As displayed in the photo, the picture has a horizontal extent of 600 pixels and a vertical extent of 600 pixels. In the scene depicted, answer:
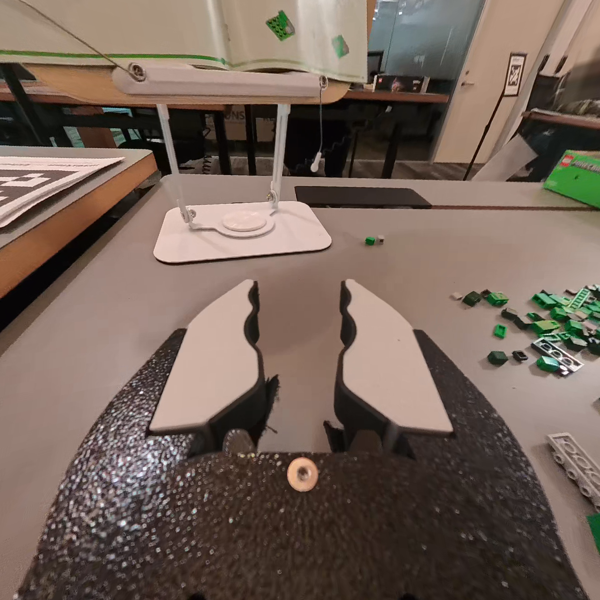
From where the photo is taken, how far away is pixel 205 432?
0.202 feet

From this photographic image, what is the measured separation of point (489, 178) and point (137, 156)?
9.627ft

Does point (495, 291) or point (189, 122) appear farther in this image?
point (189, 122)

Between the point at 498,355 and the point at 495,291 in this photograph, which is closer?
the point at 498,355

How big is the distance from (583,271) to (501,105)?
180.11 inches

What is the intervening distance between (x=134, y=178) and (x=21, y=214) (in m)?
0.194

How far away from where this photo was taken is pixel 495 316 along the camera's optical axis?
0.826 feet

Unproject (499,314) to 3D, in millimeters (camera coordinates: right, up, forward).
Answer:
(202, -15, 255)

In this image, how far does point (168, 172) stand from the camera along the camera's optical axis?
1.865m

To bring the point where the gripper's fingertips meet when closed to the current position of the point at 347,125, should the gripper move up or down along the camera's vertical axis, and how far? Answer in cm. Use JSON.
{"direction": "up", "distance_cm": 99.5}

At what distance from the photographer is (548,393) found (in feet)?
0.622

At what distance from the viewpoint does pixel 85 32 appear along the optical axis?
0.593 ft

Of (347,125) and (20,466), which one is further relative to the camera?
(347,125)

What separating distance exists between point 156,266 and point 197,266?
1.77 inches

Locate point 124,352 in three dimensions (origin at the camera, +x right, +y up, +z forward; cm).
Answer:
(-13.8, -4.2, 19.9)

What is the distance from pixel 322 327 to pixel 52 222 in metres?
0.302

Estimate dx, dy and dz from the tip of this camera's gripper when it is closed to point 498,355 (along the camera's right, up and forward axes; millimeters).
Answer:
(160, -54, 60)

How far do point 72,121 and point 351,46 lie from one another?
71.00 inches

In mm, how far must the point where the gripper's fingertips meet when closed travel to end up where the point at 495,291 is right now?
260

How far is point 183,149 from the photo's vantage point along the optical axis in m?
1.821

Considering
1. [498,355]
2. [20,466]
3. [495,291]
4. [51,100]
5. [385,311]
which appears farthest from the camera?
[51,100]

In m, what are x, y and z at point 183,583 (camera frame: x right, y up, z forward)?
(-0.017, -0.042, 0.038)

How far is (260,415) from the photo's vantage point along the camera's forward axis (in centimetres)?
7.8

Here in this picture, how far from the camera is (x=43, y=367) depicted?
185mm

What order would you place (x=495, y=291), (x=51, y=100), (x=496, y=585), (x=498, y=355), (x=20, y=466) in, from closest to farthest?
1. (x=496, y=585)
2. (x=20, y=466)
3. (x=498, y=355)
4. (x=495, y=291)
5. (x=51, y=100)

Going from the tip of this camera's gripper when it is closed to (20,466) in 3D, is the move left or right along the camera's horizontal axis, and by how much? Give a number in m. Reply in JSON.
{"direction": "left", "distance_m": 0.156}

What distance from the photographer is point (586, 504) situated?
0.457ft
